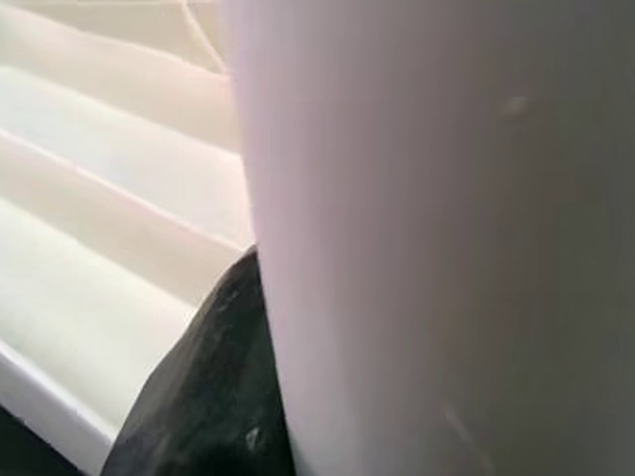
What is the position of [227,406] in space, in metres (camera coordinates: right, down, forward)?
(-0.008, 0.015, 0.061)

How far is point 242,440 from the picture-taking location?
0.194 feet

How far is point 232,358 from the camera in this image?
0.212 ft

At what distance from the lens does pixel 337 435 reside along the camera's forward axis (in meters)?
0.058

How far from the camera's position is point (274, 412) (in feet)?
0.203

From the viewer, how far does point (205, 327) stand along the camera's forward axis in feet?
0.228

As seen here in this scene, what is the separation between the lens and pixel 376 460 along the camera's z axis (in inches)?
2.25

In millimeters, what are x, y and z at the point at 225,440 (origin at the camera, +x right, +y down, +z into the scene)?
(-8, 17, 59)

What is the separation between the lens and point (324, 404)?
58 mm

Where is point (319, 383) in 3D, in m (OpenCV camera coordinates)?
(0.000, 0.012, 0.057)

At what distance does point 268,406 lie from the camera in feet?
0.202

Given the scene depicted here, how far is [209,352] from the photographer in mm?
66
